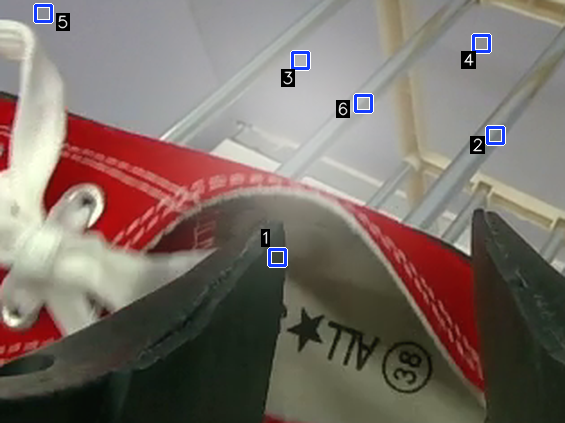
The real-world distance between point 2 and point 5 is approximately 19 inches.
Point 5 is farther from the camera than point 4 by 6 inches.
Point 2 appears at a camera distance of 11 inches.
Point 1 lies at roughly 6 inches from the camera.
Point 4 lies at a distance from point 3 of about 8 inches.
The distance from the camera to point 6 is 12 inches.
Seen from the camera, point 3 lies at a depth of 26 inches.
